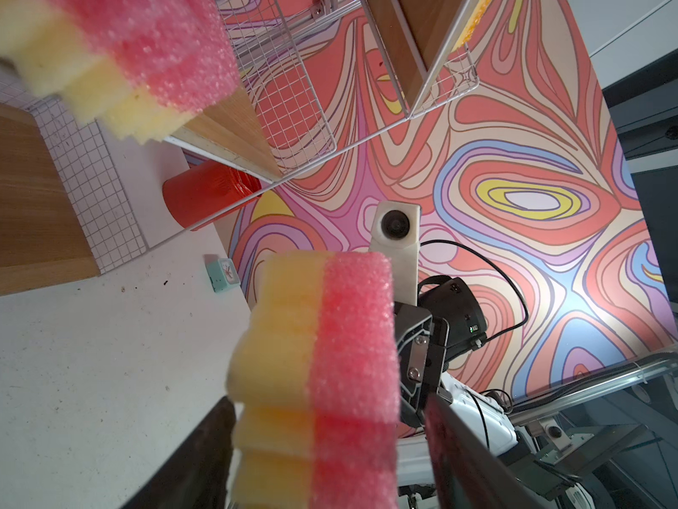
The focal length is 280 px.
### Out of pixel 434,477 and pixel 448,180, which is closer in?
pixel 434,477

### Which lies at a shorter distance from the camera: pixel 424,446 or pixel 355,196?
pixel 424,446

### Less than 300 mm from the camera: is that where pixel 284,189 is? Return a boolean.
False

